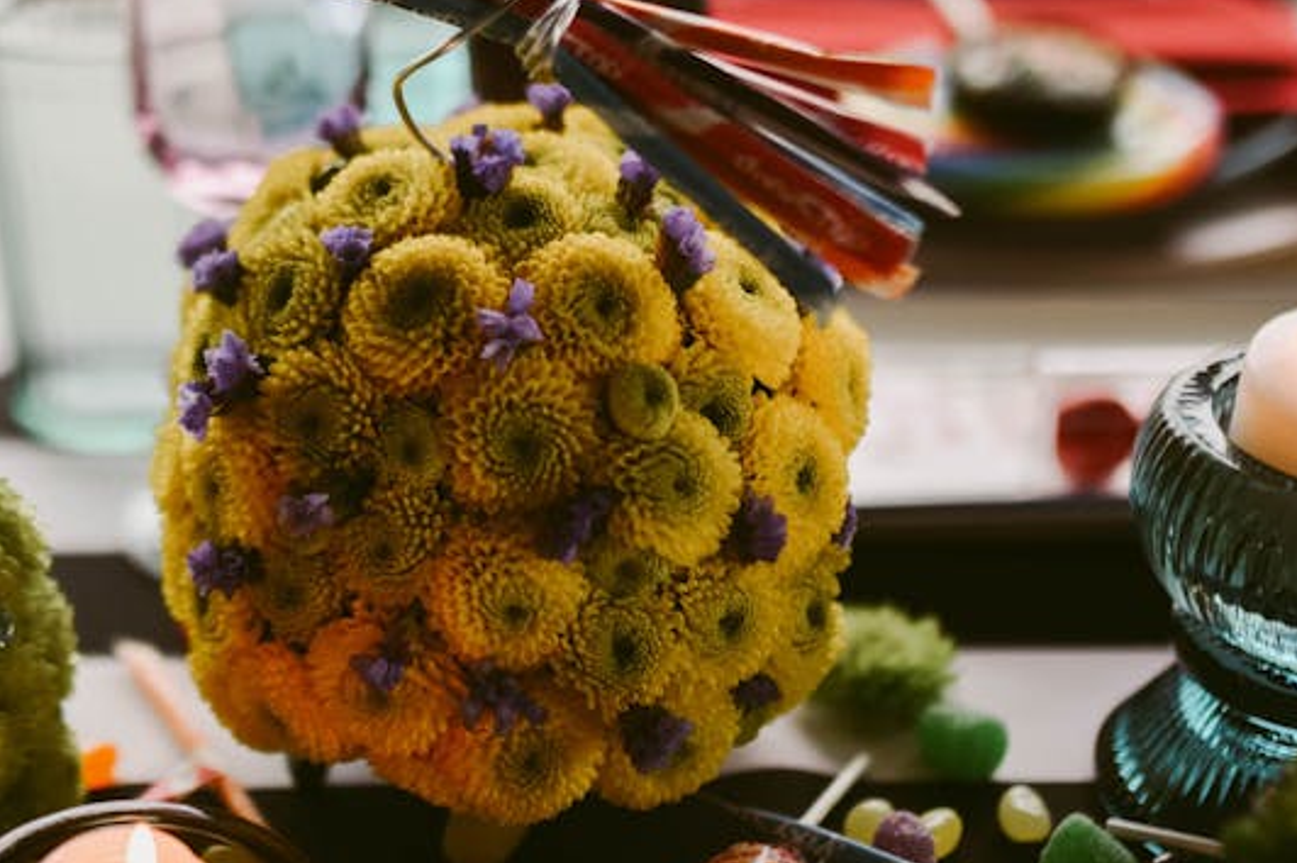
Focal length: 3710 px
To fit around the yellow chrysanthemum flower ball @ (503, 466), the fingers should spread 14 cm.
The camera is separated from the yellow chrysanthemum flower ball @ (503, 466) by 75 cm.
